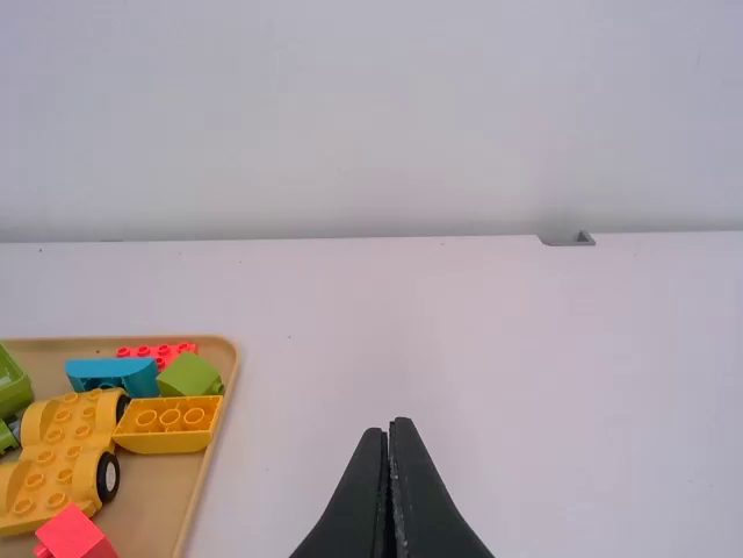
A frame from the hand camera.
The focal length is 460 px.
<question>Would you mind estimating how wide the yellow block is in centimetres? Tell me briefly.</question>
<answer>roughly 3.7 centimeters</answer>
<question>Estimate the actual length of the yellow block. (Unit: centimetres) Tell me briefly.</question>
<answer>Somewhere around 6.5 centimeters.</answer>
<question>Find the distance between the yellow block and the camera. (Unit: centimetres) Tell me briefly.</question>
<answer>The camera is 29.5 centimeters from the yellow block.</answer>
